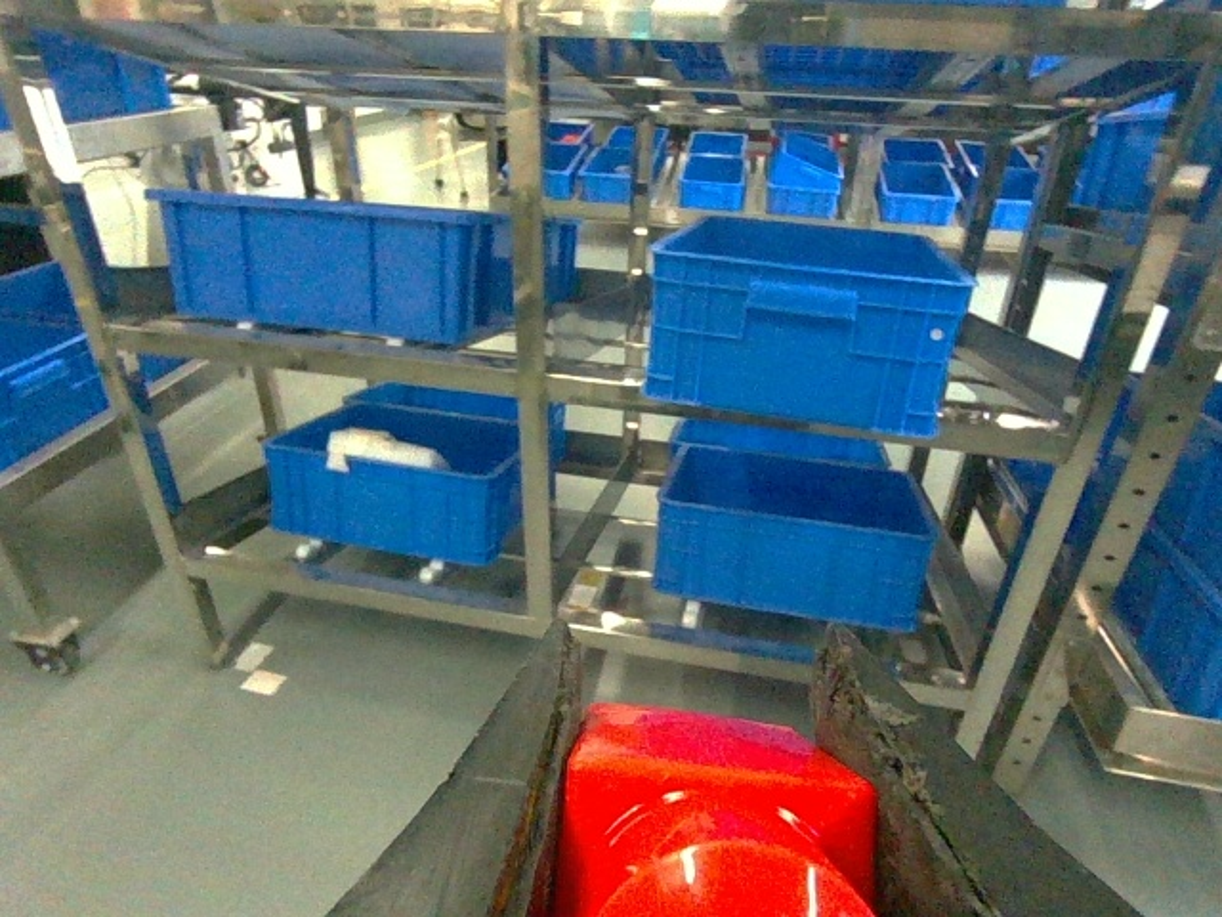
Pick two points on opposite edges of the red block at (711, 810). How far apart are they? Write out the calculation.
Real size ≈ 3.2 cm
Edges: (558, 810), (877, 810)
Apparent size = 877 − 558 = 319 px
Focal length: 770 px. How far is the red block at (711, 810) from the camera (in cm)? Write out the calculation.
Depth = focal length × real size ÷ apparent size = 770 × 3.2 ÷ 319 = 7.7 cm
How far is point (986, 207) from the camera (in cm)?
141.2
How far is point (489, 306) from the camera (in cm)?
111.5
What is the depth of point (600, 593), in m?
1.637
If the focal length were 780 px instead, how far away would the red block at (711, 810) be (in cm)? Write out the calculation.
Depth = focal length × real size ÷ apparent size = 780 × 3.2 ÷ 319 = 7.8 cm
